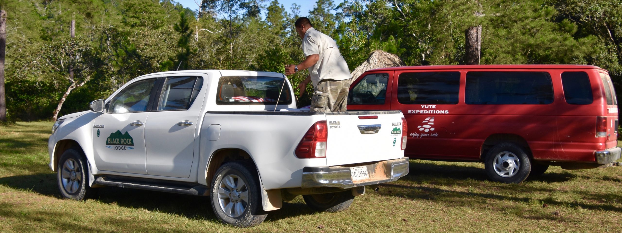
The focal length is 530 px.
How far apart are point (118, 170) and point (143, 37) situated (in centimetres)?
2329

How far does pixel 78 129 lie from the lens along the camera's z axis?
6.83m

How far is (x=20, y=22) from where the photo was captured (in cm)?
2575

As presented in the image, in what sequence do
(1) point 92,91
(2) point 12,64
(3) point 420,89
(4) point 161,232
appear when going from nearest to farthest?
(4) point 161,232 → (3) point 420,89 → (2) point 12,64 → (1) point 92,91

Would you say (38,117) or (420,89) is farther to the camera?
(38,117)

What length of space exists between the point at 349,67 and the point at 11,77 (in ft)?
66.5

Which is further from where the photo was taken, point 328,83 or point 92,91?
point 92,91

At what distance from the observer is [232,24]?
46.8 metres

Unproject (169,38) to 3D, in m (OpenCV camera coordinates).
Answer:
(-7.63, -4.22, 28.75)

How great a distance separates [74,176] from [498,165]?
20.4 ft

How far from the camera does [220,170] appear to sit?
5410 millimetres

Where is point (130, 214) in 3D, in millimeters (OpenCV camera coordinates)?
(-2049, 1113, 6023)

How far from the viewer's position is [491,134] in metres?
8.34

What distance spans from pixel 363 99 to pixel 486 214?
139 inches

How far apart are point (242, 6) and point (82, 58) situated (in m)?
19.5

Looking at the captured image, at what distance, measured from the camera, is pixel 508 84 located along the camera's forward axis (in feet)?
27.0

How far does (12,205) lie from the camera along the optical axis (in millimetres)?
6426

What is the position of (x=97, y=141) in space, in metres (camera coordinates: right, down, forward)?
(-2.69, 0.32, 6.70)

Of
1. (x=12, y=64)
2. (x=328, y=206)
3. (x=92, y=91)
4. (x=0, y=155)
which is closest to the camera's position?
(x=328, y=206)

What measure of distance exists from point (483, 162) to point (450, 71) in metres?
1.60

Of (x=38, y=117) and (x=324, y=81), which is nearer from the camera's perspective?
(x=324, y=81)

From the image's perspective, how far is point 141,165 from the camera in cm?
620

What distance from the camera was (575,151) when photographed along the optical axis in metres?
7.68
